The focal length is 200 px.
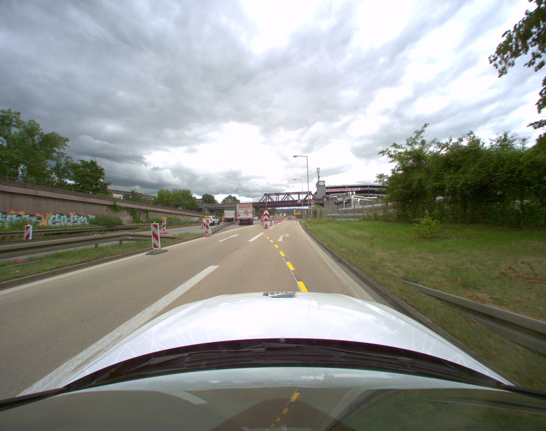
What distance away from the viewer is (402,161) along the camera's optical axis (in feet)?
48.4

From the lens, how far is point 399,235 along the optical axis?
10.7 metres

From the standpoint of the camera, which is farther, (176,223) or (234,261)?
(176,223)

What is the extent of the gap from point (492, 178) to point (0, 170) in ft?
186

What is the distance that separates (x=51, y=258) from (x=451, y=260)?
11.6 meters

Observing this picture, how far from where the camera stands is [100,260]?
6915mm

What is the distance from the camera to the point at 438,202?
12.9 meters

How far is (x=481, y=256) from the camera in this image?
542 cm

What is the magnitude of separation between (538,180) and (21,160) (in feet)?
193

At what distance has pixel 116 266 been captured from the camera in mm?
6307

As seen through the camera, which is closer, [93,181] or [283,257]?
[283,257]

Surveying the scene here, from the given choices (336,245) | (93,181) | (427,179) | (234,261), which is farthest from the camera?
(93,181)

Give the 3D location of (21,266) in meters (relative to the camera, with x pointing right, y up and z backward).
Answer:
(-6.84, -1.39, -5.48)

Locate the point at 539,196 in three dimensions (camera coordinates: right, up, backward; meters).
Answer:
(10.14, 0.69, -7.90)

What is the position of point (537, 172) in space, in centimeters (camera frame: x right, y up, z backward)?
(961, 153, -752)

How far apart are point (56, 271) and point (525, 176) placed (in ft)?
51.3

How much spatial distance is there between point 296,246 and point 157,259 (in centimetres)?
583

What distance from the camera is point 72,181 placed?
3727cm

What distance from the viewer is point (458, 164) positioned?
1019cm

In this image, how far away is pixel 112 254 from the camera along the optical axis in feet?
24.9

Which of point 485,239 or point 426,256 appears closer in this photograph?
point 426,256

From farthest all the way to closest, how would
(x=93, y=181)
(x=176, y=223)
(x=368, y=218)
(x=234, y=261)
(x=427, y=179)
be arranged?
(x=93, y=181) > (x=176, y=223) > (x=368, y=218) > (x=427, y=179) > (x=234, y=261)

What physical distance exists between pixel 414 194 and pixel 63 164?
195ft
